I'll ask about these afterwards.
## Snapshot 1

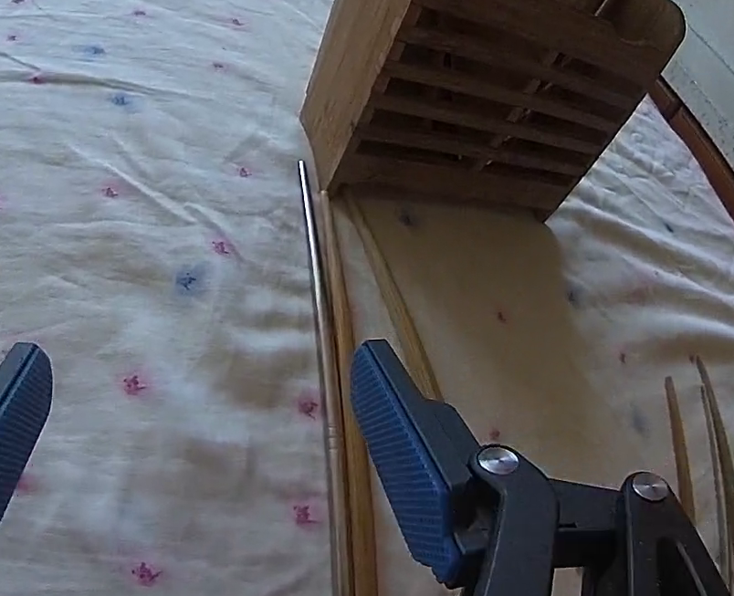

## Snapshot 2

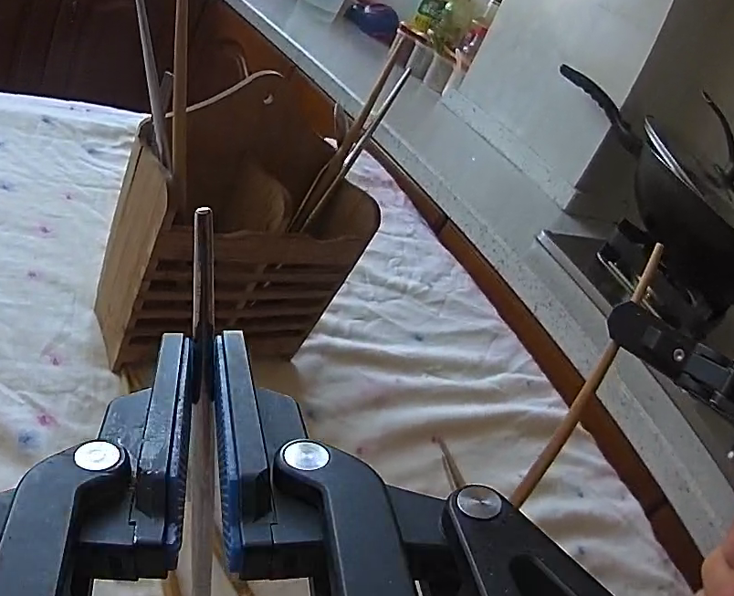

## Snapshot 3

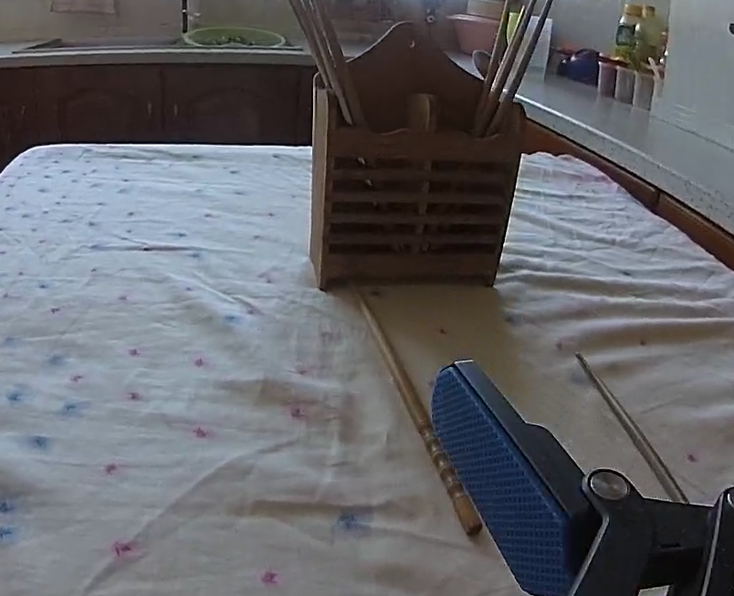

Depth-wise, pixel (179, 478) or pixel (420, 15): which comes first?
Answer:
Pixel (179, 478)
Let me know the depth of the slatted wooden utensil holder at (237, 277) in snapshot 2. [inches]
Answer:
12.4 in
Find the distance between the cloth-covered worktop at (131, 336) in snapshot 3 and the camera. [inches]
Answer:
12.3 in
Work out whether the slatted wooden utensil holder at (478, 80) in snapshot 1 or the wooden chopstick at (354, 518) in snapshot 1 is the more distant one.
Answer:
The slatted wooden utensil holder
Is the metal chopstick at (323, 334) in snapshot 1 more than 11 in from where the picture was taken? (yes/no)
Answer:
No
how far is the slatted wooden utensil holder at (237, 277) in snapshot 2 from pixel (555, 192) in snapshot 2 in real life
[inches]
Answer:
30.1 in
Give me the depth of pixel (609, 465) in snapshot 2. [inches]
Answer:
20.9 in
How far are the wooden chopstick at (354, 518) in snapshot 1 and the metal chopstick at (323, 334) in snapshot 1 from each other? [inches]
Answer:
2.6 in
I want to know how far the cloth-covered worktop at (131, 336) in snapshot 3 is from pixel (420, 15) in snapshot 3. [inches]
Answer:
67.2 in
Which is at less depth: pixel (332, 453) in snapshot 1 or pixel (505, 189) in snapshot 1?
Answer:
Pixel (332, 453) in snapshot 1
